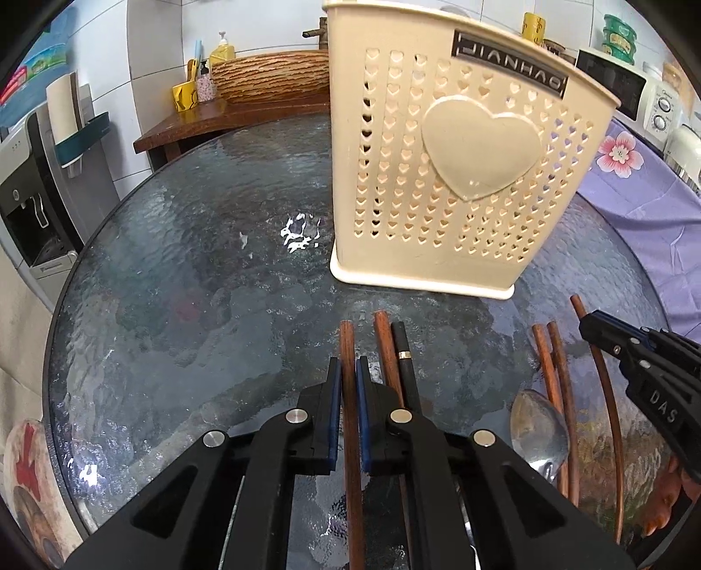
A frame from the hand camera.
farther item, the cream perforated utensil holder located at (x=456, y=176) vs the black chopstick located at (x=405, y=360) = black chopstick
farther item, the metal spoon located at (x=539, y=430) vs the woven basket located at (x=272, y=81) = woven basket
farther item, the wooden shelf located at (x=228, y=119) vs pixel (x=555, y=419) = wooden shelf located at (x=228, y=119)
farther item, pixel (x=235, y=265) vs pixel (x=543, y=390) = pixel (x=235, y=265)
